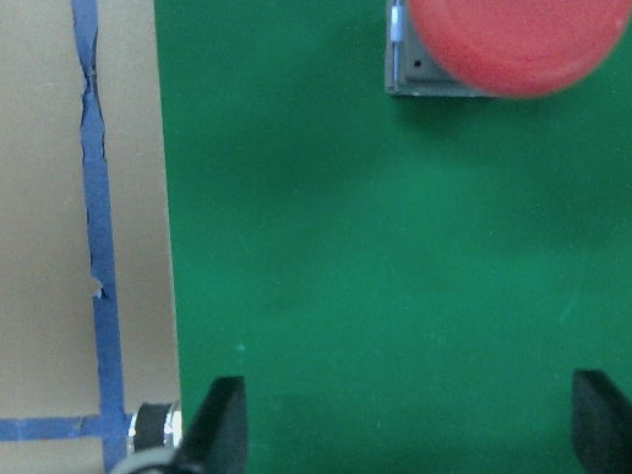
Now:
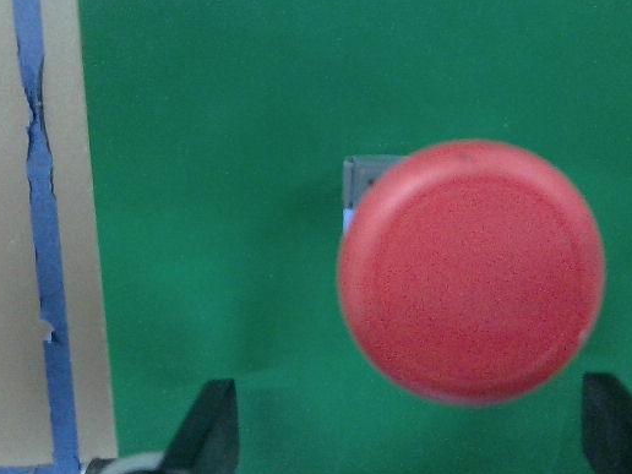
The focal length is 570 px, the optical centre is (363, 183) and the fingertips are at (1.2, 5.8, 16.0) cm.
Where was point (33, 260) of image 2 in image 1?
[85, 220]
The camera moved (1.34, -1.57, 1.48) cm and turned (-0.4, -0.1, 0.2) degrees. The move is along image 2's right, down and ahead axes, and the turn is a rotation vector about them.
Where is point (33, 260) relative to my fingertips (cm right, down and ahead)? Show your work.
Same point in image 1: (85, 220)
Lens distortion: small
Corrected for the turn = (85, 220) rotated by (0.4, 0.1, -0.2) degrees = (86, 217)
Disparity in x = 86 − 33 = 53 px
Pixels from centre = 86 − 363 = -277 px
Depth = (focal length × move right − pixels from centre × move ahead) / disparity = (570 × 1.34 − (-277) × 1.48) / 53 = (763.8 − (-409.96)) / 53 = 1173.76 / 53 = 22.1 cm
Right of the camera = (x − centre x) × depth / focal length = (33 − 363) × 22.1 / 570 = -12.8 cm
Down from the camera = (y − centre y) × depth / focal length = (260 − 183) × 22.1 / 570 = 3.0 cm
Offset = (right, down, depth) − fingertips = (-12.8, 3.0, 22.1) − (1.2, 5.8, 16.0) = (-14.0, -2.8, 6.1) cm
Between the fingers? no
